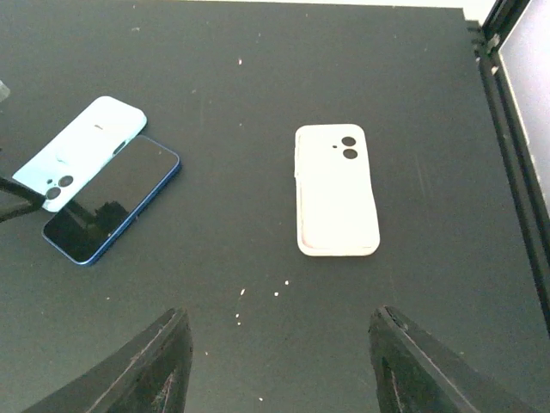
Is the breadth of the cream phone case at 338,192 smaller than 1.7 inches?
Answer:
No
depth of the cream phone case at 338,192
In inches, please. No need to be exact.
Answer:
13 inches
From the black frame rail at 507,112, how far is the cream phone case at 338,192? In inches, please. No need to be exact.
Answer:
11 inches
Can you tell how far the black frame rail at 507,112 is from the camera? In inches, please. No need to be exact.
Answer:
17 inches
